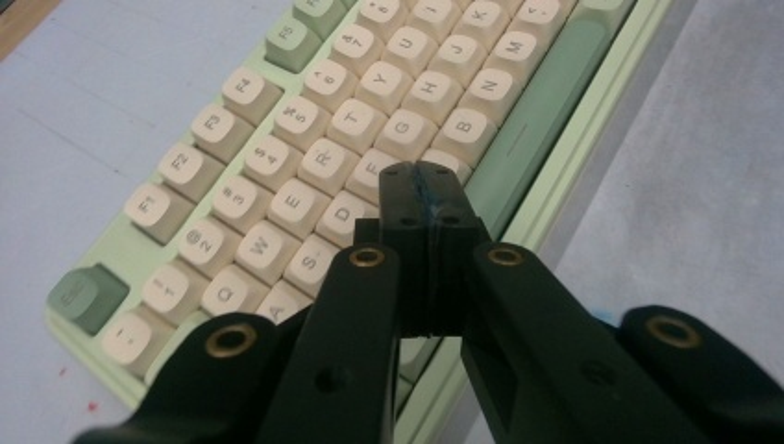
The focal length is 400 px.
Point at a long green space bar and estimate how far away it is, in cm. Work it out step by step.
Position in the image: (540, 104)
Endpoints: (514, 105), (558, 132)
Apparent size = √((558 − 514)² + (132 − 105)²) = 52 px
Real size ≈ 1.8 cm
Distance from the camera = focal length × real size ÷ apparent size = 400 × 1.8 ÷ 52 = 13.8 cm
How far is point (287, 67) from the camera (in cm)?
16.4
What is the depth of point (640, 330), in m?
0.061
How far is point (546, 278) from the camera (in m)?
0.071
